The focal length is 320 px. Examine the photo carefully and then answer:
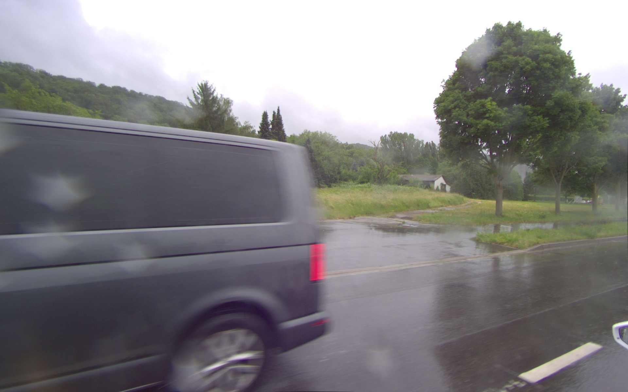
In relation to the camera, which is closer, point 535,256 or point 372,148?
point 535,256

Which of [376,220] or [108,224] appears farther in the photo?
[376,220]

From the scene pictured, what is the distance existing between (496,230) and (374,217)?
33.9 feet

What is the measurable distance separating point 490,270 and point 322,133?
6126 centimetres

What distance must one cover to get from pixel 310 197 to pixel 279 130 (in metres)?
66.5

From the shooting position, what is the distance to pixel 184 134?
58.4 m

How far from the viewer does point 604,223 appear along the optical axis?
56.5ft

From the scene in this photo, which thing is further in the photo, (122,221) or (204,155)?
(204,155)

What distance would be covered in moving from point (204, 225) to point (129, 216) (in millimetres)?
446

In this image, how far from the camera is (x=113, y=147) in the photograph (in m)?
52.4

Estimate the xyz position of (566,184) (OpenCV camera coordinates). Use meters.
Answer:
(24.24, -1.31, 31.16)

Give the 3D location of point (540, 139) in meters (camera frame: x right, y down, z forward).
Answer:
(14.37, -3.63, 20.64)

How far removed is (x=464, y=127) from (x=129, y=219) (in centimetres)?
2041

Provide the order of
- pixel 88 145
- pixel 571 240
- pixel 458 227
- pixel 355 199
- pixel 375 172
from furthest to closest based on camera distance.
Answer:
pixel 375 172 > pixel 88 145 > pixel 458 227 > pixel 571 240 > pixel 355 199

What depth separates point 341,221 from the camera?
2.79m

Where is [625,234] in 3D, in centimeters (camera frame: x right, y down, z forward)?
(1415, 159, 1474)

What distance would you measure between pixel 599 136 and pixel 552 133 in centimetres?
923

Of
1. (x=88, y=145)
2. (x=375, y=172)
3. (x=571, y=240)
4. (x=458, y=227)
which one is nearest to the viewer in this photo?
(x=571, y=240)

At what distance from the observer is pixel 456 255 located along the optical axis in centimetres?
848

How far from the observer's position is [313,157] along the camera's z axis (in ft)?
239

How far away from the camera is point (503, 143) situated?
64.1ft

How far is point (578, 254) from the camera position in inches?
509

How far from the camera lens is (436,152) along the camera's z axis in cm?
2389
